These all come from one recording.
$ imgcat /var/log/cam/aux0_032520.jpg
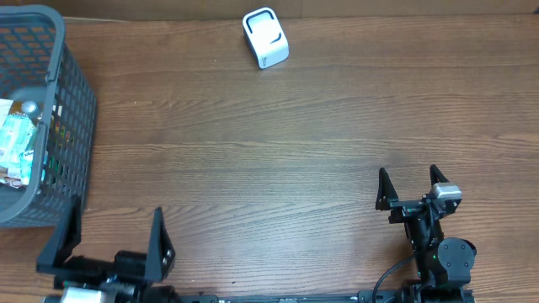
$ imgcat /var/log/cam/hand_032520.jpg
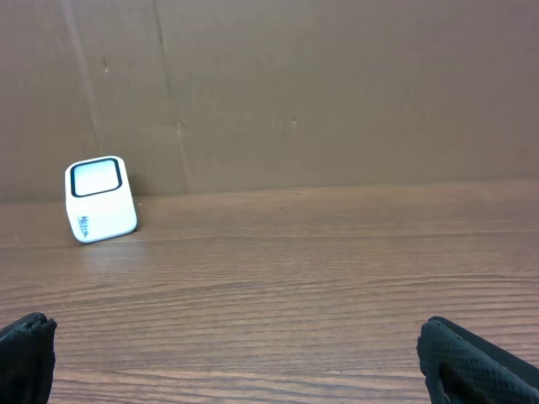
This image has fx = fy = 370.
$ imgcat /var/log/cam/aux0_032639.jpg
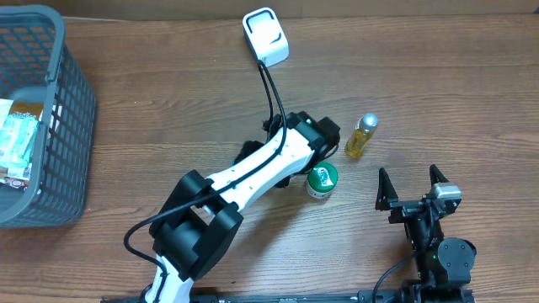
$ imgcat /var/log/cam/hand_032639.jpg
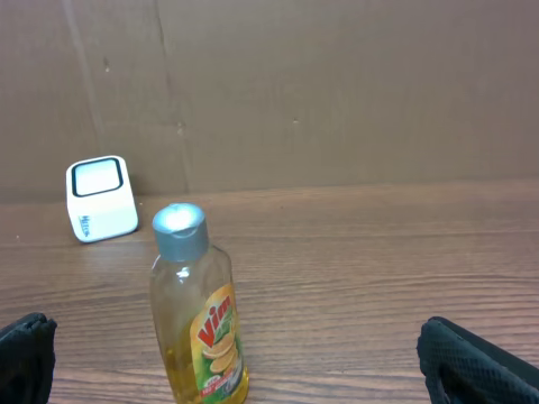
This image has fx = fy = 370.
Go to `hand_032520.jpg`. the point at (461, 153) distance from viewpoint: 60.7 centimetres
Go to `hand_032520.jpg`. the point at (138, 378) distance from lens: 30.1 centimetres
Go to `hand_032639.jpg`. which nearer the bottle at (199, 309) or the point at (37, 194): The bottle at (199, 309)
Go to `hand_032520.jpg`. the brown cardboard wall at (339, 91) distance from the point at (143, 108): 31.8 centimetres
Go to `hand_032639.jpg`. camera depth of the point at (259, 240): 49.1 centimetres
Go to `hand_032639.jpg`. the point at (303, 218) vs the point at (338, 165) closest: The point at (303, 218)
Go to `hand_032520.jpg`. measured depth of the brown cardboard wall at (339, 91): 56.9 centimetres
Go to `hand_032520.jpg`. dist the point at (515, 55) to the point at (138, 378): 63.2 centimetres
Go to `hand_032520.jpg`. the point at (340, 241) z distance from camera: 47.6 centimetres
